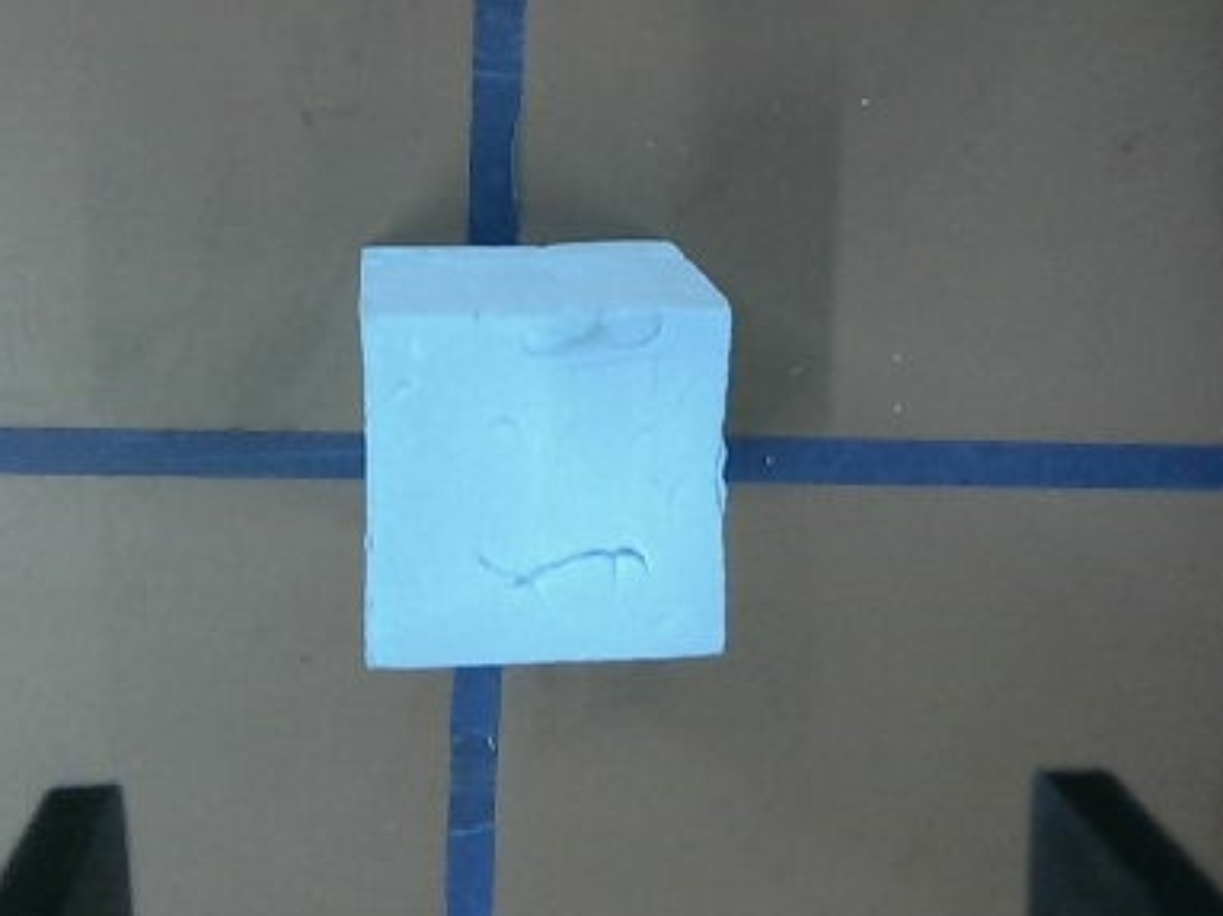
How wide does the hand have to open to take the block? 5.7 cm
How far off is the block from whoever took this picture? 23.7 cm
